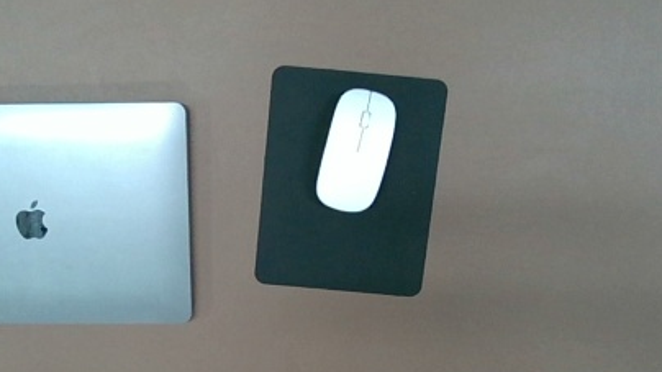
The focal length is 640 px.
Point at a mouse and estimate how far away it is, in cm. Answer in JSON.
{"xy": [358, 143], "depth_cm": 57.6}
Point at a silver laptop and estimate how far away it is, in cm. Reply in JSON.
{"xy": [20, 212], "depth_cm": 60.6}
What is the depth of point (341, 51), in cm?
58.7
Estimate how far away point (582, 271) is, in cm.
62.4
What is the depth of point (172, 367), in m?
0.644
